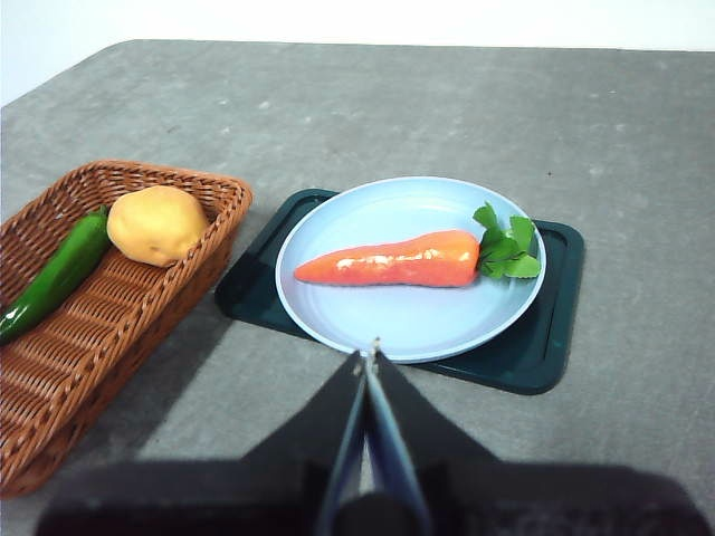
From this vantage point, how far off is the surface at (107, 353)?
The surface at (107, 353) sits about 11.8 inches away.

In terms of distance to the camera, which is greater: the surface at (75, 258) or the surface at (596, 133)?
The farther one is the surface at (596, 133).

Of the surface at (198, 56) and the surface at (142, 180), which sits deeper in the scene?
The farther one is the surface at (198, 56).

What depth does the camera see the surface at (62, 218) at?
17.4 inches.

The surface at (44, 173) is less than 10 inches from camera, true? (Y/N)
N.

